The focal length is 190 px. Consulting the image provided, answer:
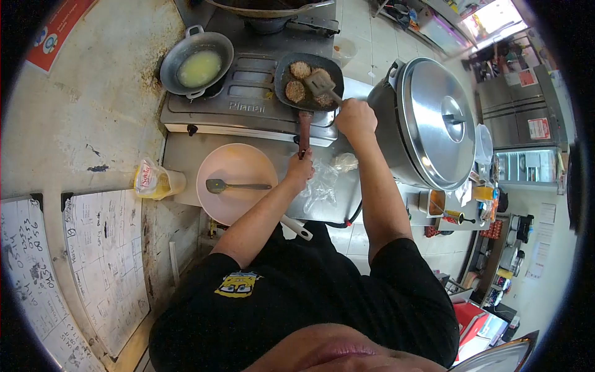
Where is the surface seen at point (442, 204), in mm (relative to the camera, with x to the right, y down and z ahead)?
(870, 95, 837)

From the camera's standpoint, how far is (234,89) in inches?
24.55

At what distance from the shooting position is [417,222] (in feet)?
2.92

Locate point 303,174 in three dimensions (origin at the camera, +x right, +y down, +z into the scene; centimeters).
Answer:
(3.6, -3.8, 53.4)

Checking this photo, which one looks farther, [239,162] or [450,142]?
[239,162]

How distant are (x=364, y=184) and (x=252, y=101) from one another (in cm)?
49.2

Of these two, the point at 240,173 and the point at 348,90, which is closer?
the point at 240,173

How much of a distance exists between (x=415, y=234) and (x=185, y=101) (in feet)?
7.29

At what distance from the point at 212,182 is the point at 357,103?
23.17 inches

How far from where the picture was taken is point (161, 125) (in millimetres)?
625

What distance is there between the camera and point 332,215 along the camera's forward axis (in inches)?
31.70

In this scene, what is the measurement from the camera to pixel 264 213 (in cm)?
46.5

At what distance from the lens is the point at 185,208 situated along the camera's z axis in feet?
3.44

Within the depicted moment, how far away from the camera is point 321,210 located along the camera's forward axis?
79.8 cm

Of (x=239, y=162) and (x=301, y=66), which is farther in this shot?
(x=239, y=162)

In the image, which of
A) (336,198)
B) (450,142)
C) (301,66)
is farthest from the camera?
(336,198)

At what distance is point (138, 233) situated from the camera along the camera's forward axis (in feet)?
1.78

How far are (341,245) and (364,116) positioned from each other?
1452mm

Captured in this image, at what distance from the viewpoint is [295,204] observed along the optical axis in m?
0.80

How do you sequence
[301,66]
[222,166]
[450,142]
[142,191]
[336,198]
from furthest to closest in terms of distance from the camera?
[336,198] > [222,166] > [301,66] > [142,191] > [450,142]

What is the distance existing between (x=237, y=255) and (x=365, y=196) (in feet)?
1.06

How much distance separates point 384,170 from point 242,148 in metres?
0.55

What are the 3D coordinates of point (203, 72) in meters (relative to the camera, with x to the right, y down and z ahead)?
(-0.321, -0.423, 0.558)
